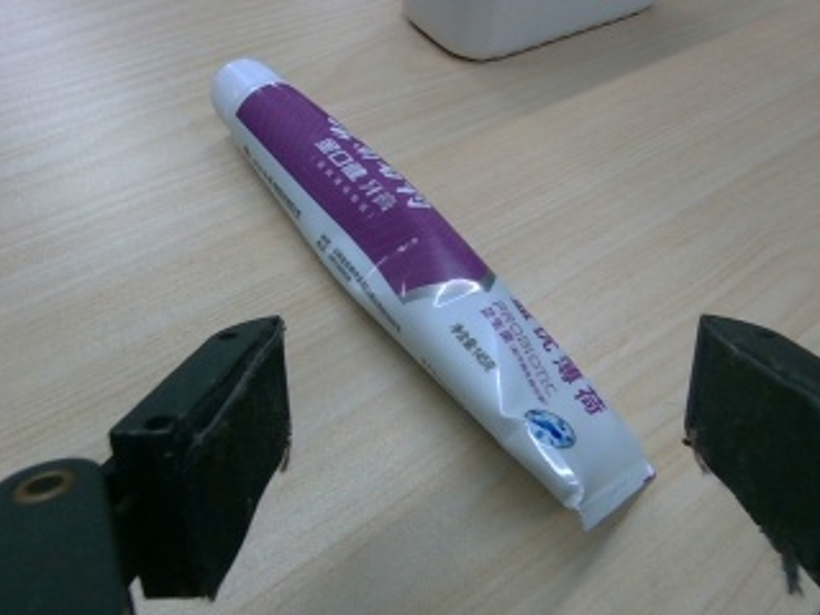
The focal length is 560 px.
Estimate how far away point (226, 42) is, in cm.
26.3
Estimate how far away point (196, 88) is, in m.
0.24
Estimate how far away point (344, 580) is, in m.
0.13
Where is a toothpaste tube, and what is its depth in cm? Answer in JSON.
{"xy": [395, 252], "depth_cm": 16.1}
